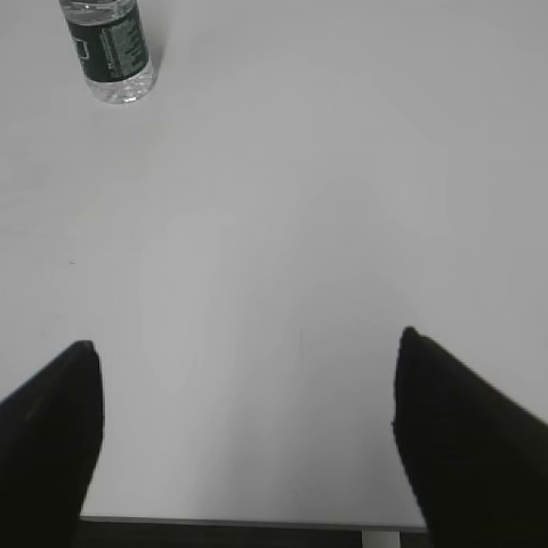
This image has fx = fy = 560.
* **wrist-cam TCP alignment to the bottle:** 10.4 cm left, then 5.1 cm up
* **the bottle z-depth:** 43.8 cm
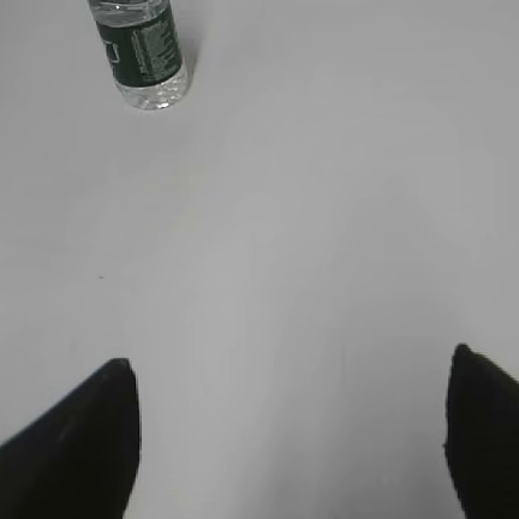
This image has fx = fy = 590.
* **wrist-cam TCP alignment to the bottle:** 10.8 cm left, then 5.1 cm up
* **the bottle z-depth:** 43.7 cm
